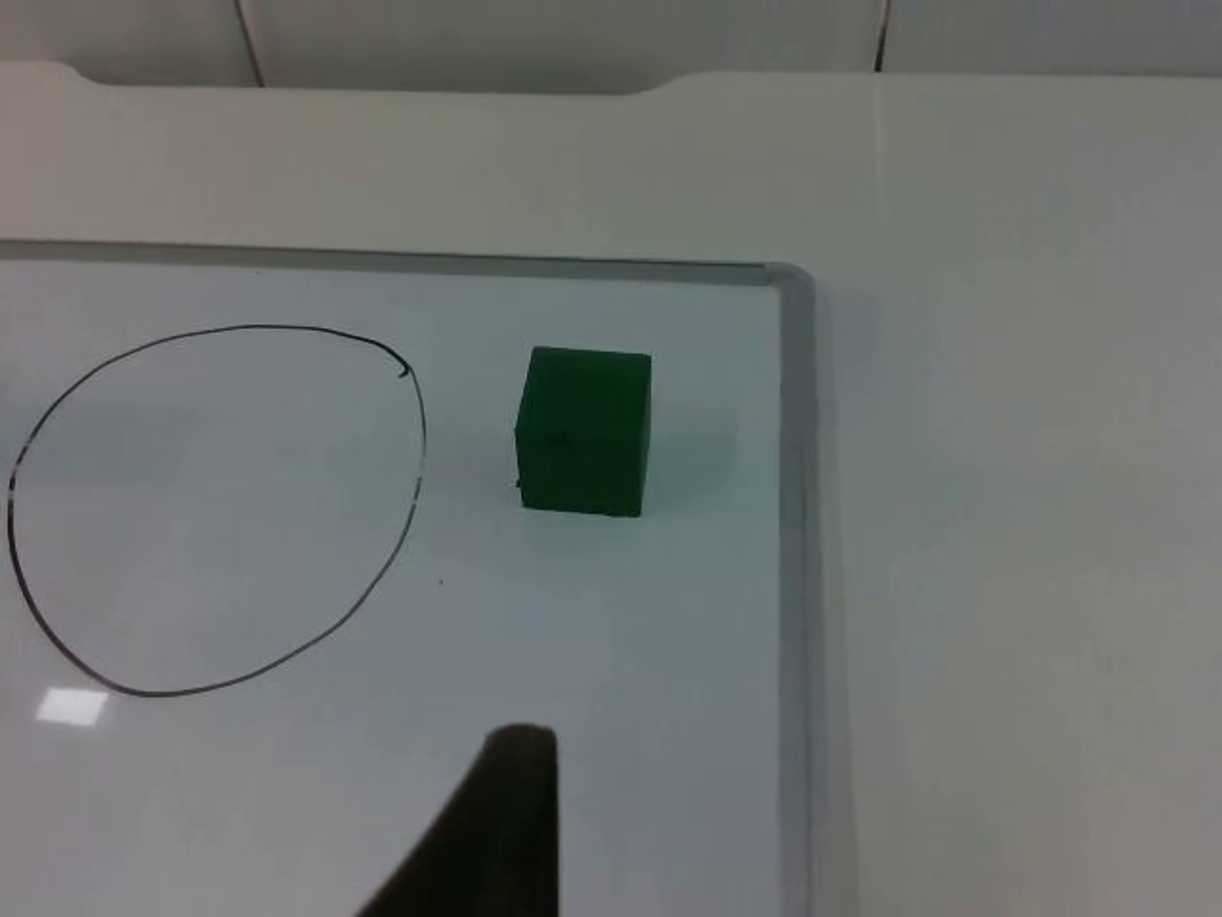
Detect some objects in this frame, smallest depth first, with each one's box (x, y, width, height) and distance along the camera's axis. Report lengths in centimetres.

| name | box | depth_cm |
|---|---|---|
| green cube | [516, 348, 135, 168] | 45.0 |
| whiteboard | [0, 260, 783, 657] | 51.5 |

